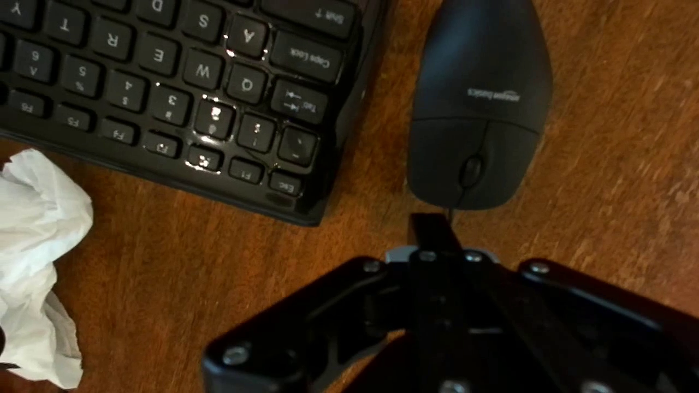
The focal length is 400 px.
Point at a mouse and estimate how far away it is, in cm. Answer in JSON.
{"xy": [480, 87], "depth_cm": 16.7}
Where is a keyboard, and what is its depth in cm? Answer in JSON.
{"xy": [218, 71], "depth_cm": 16.9}
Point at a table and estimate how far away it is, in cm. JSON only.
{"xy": [179, 273], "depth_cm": 22.3}
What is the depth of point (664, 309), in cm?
10.1
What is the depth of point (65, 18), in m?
0.163
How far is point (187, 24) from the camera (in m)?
0.165
